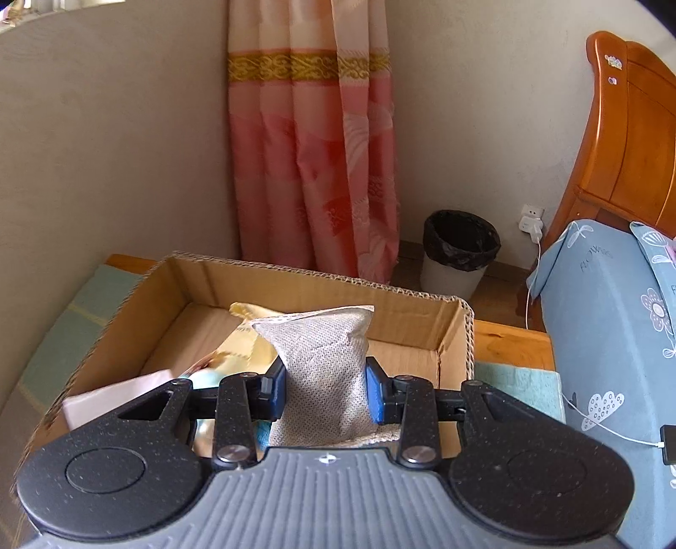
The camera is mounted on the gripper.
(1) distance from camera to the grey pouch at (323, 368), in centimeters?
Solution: 13cm
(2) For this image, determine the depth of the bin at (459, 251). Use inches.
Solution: 34in
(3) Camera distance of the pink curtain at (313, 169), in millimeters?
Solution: 629mm
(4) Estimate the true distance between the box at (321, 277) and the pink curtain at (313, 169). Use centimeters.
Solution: 47cm
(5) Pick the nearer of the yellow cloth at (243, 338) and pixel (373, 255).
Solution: The yellow cloth at (243, 338)
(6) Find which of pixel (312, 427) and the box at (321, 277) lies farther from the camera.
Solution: The box at (321, 277)
